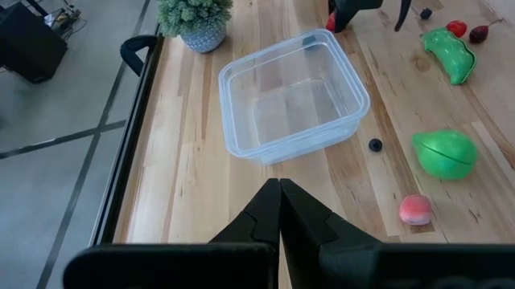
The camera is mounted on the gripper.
Moving forward 6 inches, would the gripper's fingertips stop short of the small dark berry @ (376, 144)? Yes
From the small dark berry @ (376, 144), is the gripper toward the right or left edge of the image? left
Given the fingertips' 10 inches straight-line range, does the green ball @ (446, 149) lie out of range? No
